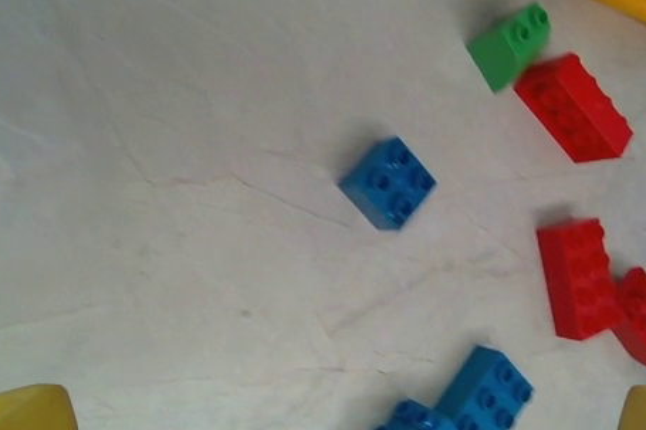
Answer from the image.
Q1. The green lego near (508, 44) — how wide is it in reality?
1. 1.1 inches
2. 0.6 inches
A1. 1

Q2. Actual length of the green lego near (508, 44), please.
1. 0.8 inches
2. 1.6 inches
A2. 2

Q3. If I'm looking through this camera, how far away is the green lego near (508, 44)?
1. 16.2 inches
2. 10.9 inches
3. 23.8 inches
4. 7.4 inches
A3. 2

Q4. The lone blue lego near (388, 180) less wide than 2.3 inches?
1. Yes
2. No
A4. 1

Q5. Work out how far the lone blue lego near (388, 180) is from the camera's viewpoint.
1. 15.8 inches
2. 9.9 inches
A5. 2

